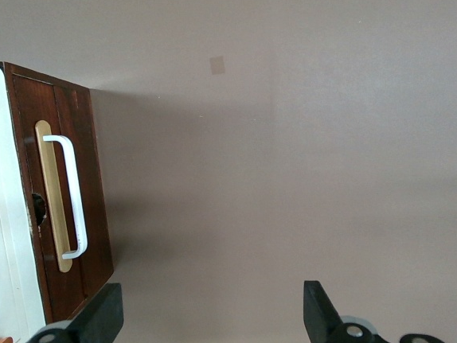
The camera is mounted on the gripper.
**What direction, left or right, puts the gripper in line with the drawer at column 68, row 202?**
left

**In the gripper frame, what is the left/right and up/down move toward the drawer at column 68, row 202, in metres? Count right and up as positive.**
-0.223, -0.035

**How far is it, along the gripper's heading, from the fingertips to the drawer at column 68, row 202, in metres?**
0.277

